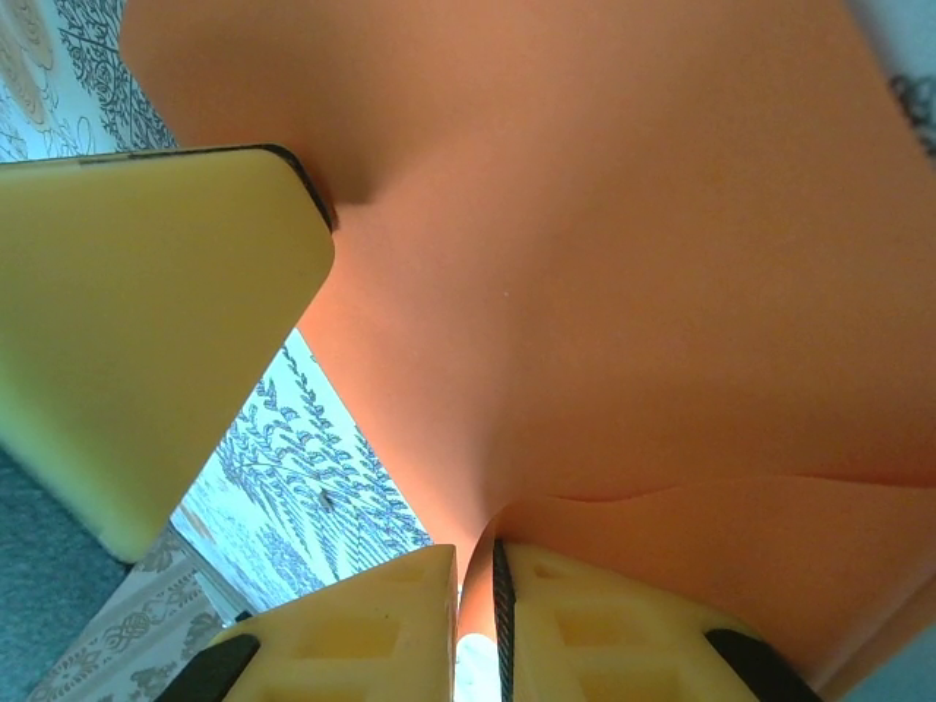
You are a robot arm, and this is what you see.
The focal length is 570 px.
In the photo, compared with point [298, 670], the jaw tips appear higher.
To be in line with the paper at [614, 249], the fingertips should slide 0.012 m to the right.
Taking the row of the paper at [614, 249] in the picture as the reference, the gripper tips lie below it.
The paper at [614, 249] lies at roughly 0.054 m from the camera.
